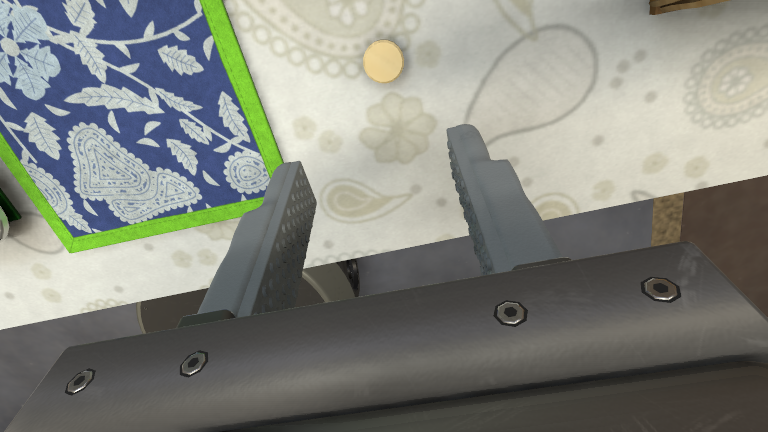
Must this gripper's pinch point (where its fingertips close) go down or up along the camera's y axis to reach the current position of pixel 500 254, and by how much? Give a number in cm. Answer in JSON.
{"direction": "down", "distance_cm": 2.7}

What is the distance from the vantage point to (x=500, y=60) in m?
0.203

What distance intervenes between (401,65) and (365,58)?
18mm

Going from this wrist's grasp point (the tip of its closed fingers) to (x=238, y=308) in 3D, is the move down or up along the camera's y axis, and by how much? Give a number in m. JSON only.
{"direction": "down", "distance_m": 0.039}

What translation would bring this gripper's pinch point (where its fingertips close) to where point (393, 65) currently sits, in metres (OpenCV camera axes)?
(0.007, -0.056, 0.047)

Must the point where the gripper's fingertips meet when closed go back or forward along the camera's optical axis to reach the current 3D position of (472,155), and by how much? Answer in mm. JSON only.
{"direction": "back", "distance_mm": 29}

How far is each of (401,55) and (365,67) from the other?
0.019 metres

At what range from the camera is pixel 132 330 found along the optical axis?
1.309 metres

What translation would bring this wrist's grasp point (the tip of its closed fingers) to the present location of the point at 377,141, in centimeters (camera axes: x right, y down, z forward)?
(-0.1, -2.3, 7.2)

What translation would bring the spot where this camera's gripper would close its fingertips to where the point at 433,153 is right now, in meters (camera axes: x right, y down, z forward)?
(0.030, -0.017, 0.075)

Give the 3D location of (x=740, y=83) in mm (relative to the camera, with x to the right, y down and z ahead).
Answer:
(182, -68, 205)

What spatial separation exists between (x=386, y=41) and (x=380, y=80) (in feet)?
0.060

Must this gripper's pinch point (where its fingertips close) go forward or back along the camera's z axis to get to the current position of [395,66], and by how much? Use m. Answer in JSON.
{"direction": "forward", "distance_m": 0.048}

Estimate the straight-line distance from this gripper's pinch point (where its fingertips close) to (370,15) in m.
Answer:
0.089

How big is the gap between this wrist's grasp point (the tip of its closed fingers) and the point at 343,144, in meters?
0.079

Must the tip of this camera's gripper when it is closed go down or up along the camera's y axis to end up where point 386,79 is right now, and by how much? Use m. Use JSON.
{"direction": "up", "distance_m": 0.050}

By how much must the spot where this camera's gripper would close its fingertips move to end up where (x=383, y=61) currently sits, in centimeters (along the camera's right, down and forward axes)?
(0.2, -5.8, 4.7)

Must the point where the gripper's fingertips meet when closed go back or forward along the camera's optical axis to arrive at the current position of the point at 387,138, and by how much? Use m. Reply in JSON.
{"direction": "forward", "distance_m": 0.071}

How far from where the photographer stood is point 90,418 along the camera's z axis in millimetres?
61

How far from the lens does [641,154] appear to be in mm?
224
